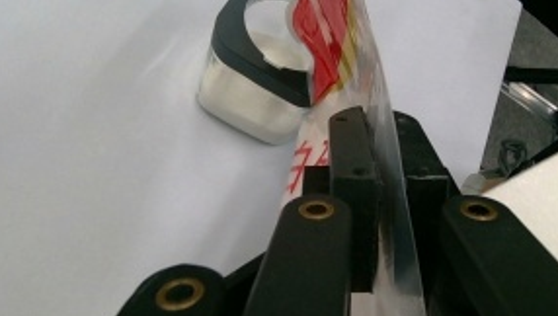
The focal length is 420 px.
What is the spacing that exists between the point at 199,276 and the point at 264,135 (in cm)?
21.6

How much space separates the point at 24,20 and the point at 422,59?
0.974 feet

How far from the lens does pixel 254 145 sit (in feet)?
0.95

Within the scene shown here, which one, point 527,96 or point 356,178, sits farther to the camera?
point 527,96

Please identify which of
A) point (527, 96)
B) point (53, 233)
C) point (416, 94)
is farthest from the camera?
point (527, 96)

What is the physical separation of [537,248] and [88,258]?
9.13 inches

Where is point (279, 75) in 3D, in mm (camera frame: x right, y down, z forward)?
(1, -43, 218)

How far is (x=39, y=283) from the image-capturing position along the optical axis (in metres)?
0.23

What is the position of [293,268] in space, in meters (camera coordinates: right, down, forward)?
(0.002, 0.016, 0.063)

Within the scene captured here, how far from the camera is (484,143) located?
13.97 inches

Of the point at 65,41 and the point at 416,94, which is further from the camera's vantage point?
the point at 416,94

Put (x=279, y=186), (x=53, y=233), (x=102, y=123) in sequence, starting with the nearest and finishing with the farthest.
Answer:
(x=53, y=233) → (x=102, y=123) → (x=279, y=186)

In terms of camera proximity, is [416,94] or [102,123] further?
[416,94]

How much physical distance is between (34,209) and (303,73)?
161mm

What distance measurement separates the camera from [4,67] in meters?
0.26

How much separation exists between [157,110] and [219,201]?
0.07 meters

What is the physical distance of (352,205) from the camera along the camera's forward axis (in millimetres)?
83

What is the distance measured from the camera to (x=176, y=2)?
0.31m

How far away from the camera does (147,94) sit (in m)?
0.28

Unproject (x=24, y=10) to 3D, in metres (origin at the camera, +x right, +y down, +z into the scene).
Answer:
(-0.155, -0.091, 0.273)

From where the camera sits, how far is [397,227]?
0.265ft

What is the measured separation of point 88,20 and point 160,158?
4.09 inches

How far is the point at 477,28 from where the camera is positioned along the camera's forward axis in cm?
39.6
